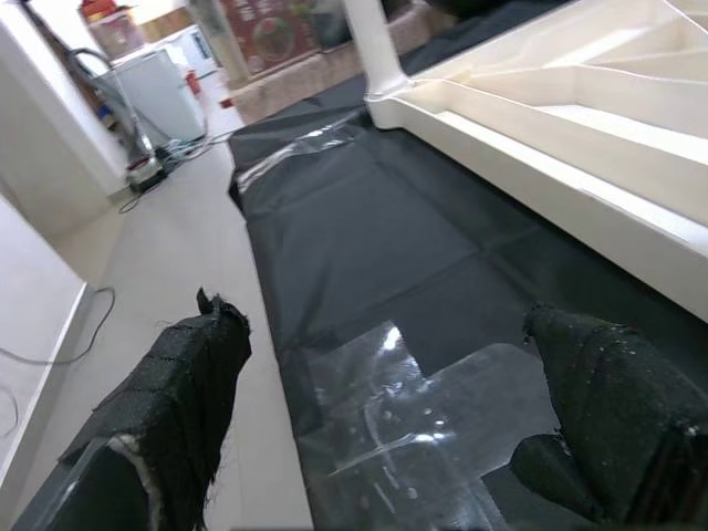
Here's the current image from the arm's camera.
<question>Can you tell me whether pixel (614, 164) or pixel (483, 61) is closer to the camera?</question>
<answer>pixel (614, 164)</answer>
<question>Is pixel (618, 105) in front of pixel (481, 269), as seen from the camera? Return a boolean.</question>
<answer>False</answer>
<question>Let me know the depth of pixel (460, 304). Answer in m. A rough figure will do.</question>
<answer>0.27</answer>
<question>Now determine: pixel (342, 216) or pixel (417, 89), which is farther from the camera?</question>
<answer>pixel (417, 89)</answer>
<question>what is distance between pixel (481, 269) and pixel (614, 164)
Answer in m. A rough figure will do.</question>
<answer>0.11</answer>
